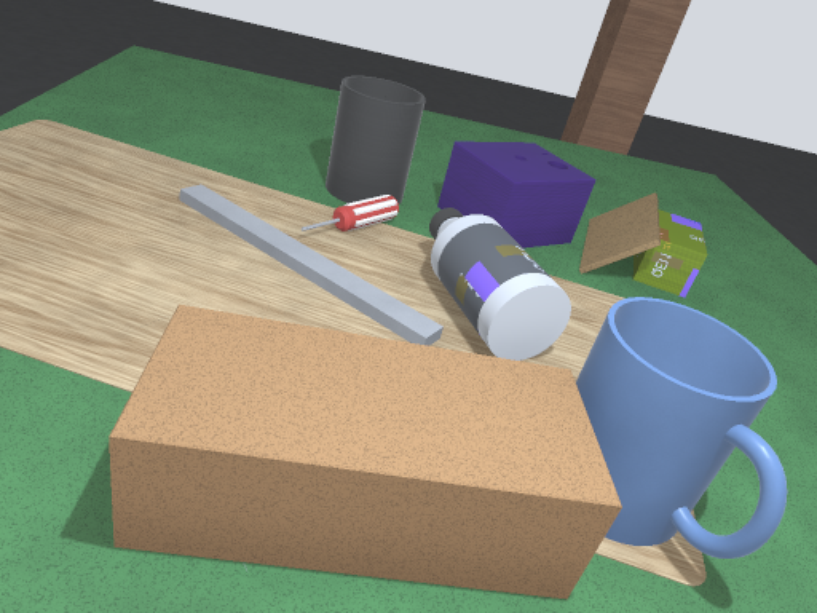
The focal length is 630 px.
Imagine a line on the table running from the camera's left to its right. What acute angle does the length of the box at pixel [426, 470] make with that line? 1°.
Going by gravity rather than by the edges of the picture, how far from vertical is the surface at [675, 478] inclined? 0°.
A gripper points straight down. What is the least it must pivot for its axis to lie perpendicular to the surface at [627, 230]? 44°.
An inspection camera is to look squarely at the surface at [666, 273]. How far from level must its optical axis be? 0°.
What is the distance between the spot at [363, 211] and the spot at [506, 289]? 7 inches.
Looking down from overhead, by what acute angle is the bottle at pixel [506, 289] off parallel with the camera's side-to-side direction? 69°.
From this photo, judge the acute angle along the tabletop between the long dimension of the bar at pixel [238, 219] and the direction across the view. 36°.
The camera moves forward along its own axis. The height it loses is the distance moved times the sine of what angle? 32°.
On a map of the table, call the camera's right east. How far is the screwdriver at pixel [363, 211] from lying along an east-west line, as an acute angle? 48°.
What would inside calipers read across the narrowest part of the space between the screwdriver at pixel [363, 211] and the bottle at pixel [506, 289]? 2 inches.
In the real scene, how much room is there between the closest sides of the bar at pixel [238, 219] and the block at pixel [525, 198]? 6 inches.
